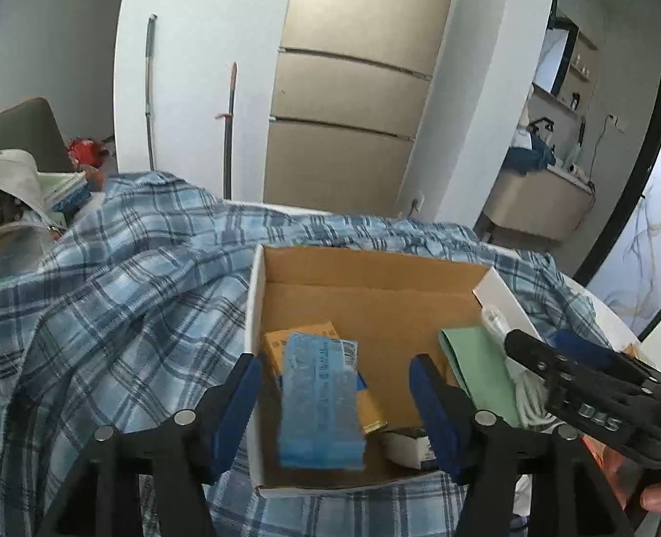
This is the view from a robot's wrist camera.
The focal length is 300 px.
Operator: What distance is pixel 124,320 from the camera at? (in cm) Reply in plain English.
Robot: The camera is separated from pixel 124,320 by 17.2 cm.
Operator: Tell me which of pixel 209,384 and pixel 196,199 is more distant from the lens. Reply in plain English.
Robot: Depth comparison of pixel 209,384 and pixel 196,199: the farther is pixel 196,199.
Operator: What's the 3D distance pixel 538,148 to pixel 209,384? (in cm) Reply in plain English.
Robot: The distance of pixel 538,148 from pixel 209,384 is about 151.1 cm.
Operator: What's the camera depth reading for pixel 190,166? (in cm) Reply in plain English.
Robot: The camera's distance to pixel 190,166 comes out to 143.2 cm.
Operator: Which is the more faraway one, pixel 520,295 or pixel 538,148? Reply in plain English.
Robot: Of pixel 520,295 and pixel 538,148, the one sitting further away is pixel 538,148.
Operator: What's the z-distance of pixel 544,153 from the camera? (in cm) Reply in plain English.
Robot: Looking through the camera, pixel 544,153 is about 104.7 cm away.
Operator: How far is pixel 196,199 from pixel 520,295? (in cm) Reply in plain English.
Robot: The 3D distance between pixel 196,199 and pixel 520,295 comes to 42.1 cm.
